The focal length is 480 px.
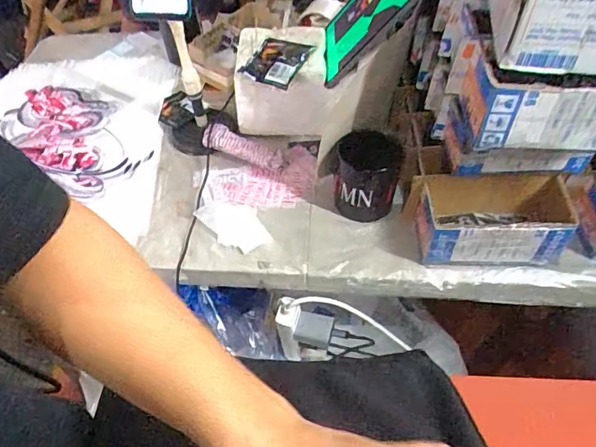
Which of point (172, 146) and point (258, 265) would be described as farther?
point (172, 146)

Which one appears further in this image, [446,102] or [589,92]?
[446,102]

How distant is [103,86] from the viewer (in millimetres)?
897

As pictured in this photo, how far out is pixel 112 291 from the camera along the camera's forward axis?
28.7 centimetres

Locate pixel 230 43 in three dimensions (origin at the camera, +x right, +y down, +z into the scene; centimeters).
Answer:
(-12.9, -34.4, 90.5)

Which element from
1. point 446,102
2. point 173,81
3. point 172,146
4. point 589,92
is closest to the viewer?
point 589,92

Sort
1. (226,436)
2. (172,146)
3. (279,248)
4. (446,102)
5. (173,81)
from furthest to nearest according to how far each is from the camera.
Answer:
(173,81) > (172,146) > (279,248) > (446,102) > (226,436)

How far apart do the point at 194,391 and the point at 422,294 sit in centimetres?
41.1

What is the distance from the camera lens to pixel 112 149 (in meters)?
0.795

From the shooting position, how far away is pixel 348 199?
63.4cm

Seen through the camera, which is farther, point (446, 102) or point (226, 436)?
point (446, 102)

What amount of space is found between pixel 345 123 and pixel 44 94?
604 millimetres

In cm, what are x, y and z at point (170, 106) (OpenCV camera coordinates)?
(-22.9, -21.0, 84.0)

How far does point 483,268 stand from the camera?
0.602 m

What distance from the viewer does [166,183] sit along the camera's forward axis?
732mm

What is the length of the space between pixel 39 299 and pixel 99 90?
2.392 feet

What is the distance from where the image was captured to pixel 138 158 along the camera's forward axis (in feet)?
2.534

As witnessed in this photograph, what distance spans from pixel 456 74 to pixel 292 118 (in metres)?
0.265

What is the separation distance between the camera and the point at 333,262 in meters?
0.619

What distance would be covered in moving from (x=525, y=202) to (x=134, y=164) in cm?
57.0

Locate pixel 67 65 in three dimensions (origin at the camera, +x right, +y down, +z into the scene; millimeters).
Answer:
(-495, -339, 993)

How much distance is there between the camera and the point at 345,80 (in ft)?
2.193

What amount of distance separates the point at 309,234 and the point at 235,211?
4.49 inches
